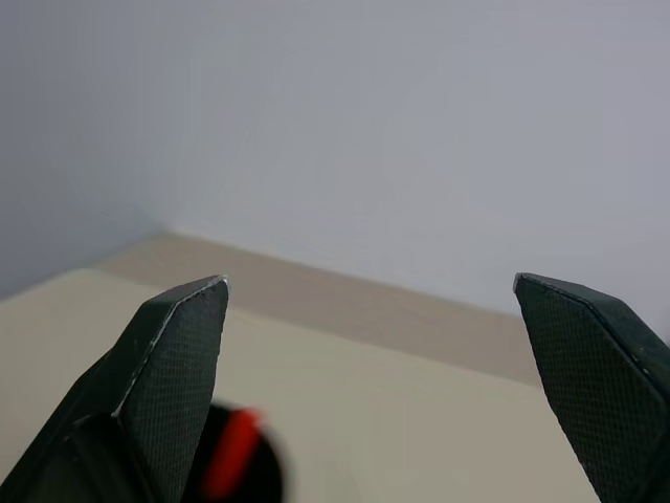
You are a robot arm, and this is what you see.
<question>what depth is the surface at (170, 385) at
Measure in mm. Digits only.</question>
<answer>68</answer>
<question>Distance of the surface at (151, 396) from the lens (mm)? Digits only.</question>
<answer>62</answer>
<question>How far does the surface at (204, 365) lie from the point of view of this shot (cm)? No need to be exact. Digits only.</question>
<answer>8</answer>
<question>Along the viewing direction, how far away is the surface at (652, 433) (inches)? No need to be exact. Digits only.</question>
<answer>2</answer>
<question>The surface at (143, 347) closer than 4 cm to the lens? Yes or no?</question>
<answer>no</answer>
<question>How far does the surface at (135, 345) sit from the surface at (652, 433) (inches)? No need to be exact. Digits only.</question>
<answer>3</answer>
